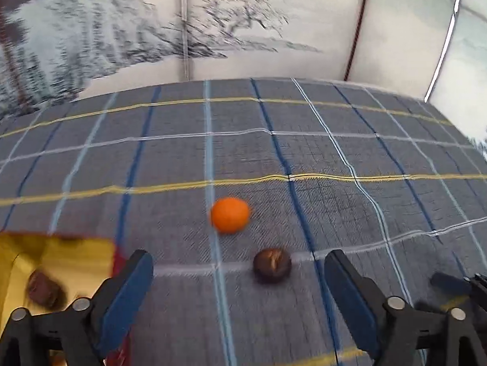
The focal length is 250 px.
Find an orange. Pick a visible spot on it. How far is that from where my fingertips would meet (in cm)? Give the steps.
Where the fingertips would meet: at (238, 250), depth ≈ 13.1 cm
Orange: at (231, 213), depth ≈ 24.5 cm
Forward = object depth − fingertip depth = 24.5 − 13.1 = 11.4 cm
Right of the fingertips ≈ -0.8 cm
Down from the fingertips ≈ -0.8 cm
Total distance = √(forward² + right² + down²) = √(11.4² + (-0.8)² + (-0.8)²) = 11.5 cm
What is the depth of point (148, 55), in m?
0.546
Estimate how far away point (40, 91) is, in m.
0.483
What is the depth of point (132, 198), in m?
0.284
